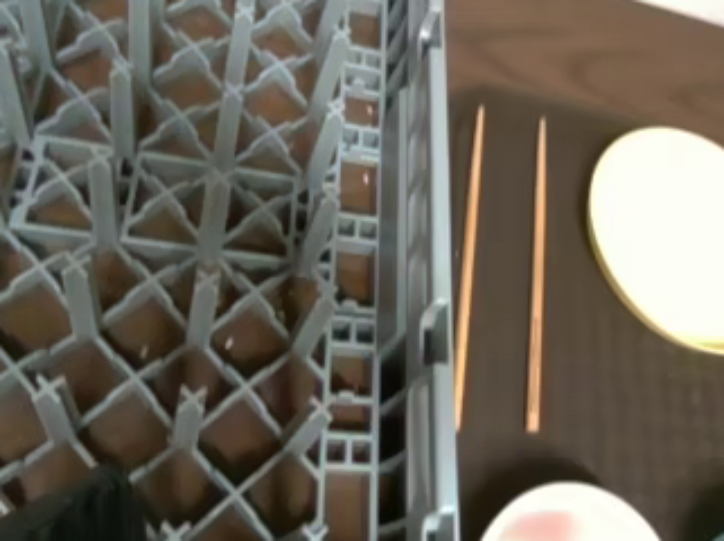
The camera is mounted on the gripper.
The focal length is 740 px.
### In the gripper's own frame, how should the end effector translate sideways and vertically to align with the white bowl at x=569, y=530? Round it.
right: 2 in; down: 10 in

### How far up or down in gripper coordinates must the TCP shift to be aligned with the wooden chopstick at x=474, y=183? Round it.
down: 4 in

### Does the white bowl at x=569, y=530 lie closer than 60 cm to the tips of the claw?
yes

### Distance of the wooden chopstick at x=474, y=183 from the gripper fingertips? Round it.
16 in

